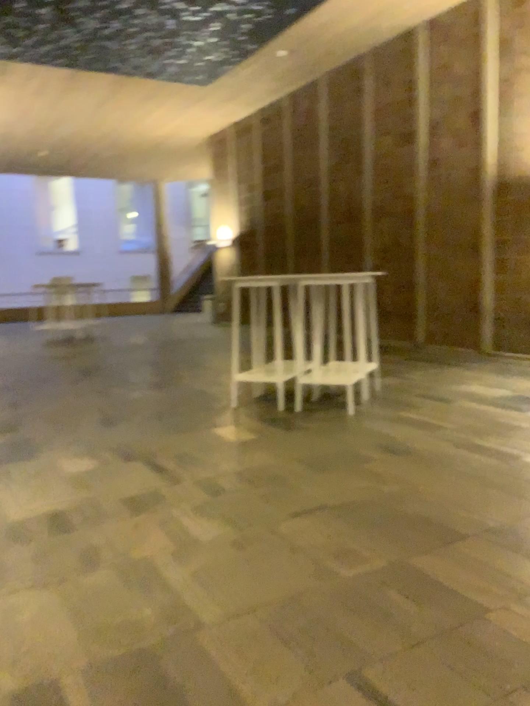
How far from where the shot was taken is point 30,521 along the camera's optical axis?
2.93 metres

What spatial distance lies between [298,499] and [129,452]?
139 cm

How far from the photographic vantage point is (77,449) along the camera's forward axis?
406 centimetres

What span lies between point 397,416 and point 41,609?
3.28 metres

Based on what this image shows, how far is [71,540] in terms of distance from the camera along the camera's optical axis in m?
2.70

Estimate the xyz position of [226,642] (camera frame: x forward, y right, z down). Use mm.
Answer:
(1903, -120, 954)

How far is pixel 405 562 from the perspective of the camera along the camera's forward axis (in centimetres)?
240

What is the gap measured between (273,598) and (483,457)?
2.05 m

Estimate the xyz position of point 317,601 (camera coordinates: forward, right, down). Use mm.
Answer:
(2133, 193, 921)

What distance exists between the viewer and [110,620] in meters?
2.05

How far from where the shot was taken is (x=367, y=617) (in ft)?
6.64

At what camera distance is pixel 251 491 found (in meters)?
3.25

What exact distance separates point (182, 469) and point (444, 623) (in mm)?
2003

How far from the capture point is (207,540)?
105 inches

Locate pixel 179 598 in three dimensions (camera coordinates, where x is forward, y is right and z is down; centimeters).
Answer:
(218, -31, 93)

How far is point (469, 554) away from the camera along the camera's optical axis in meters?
2.45
